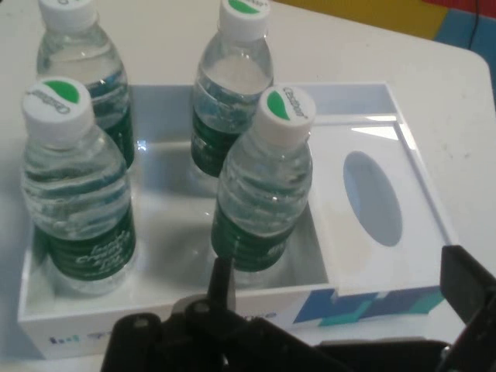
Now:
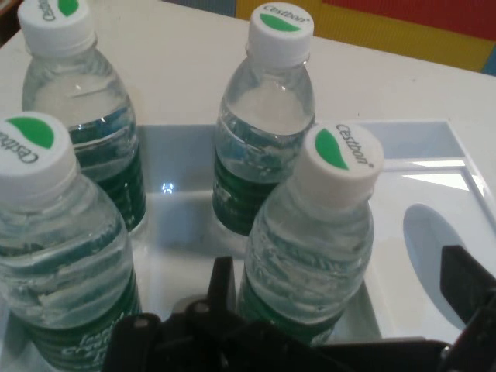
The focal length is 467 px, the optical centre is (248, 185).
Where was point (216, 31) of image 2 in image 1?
out of view
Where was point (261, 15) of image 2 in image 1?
[229, 0]
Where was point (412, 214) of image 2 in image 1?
[355, 160]
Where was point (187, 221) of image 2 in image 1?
[169, 167]
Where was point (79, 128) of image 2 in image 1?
hidden
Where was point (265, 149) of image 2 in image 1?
[233, 105]
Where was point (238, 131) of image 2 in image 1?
[212, 91]
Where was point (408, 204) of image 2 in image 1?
[348, 150]
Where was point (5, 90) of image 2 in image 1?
[0, 51]
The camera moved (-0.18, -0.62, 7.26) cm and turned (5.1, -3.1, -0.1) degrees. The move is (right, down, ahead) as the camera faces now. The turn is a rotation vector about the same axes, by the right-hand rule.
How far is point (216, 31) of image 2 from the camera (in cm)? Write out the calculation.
In image 1: out of view, so can't triangulate
Depth by eye: about 56.1 cm
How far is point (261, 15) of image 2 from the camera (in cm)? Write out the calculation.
In image 1: (229, 0)
Lens distortion: small
With the camera's turn undone = (229, 0) rotated by (-5.1, 3.1, 0.1) degrees = (255, 47)
Shift in y = 47 - 15 = 32 px
Pixels from centre = 47 - 185 = -138 px
Depth = (focal length * move down - pixels from centre * move ahead) / shift = (467 * (-0.62) - (-138) * 7.26) / 32 = (-289.54 - (-1001.88)) / 32 = 712.34 / 32 = 22.3 cm
